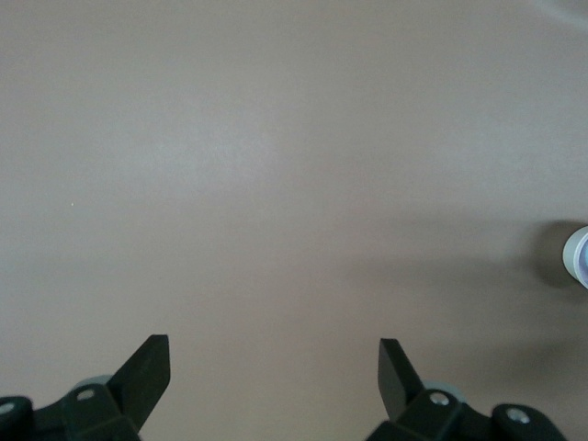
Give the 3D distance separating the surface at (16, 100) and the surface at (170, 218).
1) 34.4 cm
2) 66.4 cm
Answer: 1
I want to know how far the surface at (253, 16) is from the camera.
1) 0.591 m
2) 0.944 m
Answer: 1
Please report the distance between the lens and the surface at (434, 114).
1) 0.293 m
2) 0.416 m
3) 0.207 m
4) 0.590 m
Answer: 4
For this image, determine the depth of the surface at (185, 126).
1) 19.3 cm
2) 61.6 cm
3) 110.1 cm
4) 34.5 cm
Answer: 2
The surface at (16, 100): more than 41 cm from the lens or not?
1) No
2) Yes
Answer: 2
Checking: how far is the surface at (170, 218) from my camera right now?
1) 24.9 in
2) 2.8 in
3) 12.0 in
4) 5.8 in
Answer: 1
